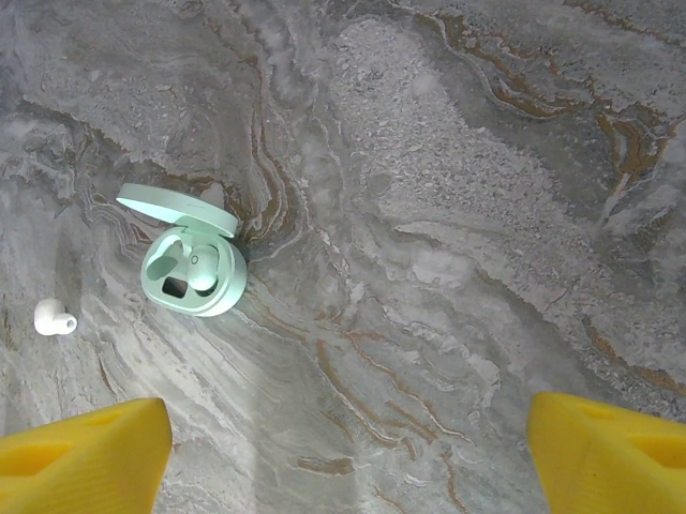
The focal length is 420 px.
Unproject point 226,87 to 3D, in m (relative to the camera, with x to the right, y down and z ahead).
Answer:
(-0.072, -0.104, 0.255)

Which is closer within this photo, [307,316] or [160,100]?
[307,316]

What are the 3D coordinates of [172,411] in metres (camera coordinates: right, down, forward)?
(-0.084, 0.075, 0.203)

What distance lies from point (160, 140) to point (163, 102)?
3.0 centimetres

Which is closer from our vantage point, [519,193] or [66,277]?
[519,193]

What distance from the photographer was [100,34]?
33.1 centimetres

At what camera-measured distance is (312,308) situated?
19.0 centimetres

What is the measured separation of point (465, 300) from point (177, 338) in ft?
0.476

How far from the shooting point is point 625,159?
15.8 cm

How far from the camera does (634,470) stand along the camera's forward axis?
0.061 m

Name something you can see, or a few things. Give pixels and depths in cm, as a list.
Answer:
- mint charging case [194, 262]: 19.1 cm

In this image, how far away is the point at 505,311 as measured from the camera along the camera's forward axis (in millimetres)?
159

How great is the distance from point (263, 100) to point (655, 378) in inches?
8.80

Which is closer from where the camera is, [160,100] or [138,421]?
[138,421]

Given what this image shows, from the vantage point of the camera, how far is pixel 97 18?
0.340 m

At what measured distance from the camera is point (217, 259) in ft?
0.639

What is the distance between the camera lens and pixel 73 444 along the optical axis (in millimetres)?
70

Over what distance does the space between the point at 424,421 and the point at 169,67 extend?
273mm
